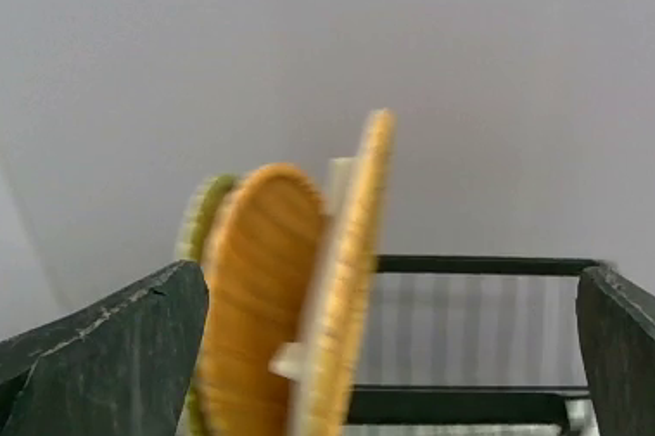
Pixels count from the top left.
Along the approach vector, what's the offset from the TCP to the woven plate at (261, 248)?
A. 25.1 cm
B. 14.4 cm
B. 14.4 cm
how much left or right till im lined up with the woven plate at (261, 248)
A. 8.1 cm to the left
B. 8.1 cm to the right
A. 8.1 cm to the left
